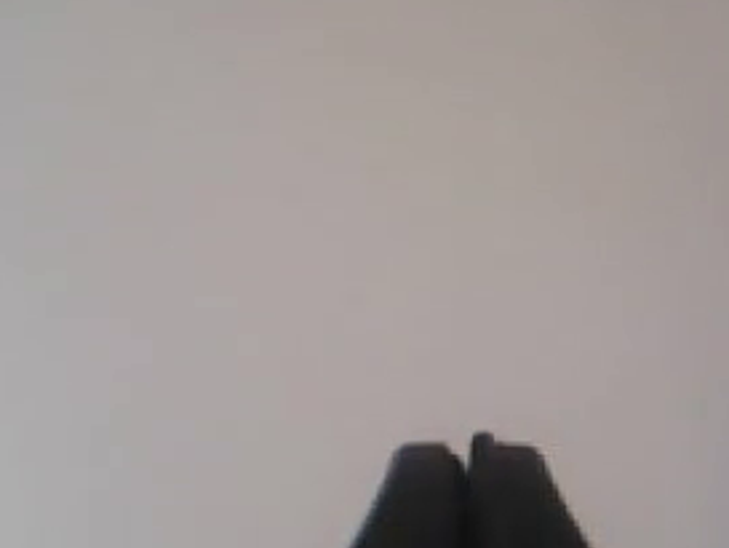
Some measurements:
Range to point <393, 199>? 43.4 cm.
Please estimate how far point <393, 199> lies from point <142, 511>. 13.6 cm.
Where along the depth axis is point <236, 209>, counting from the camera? 43.2 cm.
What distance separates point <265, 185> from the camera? 44.0 cm.
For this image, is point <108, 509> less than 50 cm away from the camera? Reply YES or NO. YES.
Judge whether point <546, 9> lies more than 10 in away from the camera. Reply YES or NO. YES.
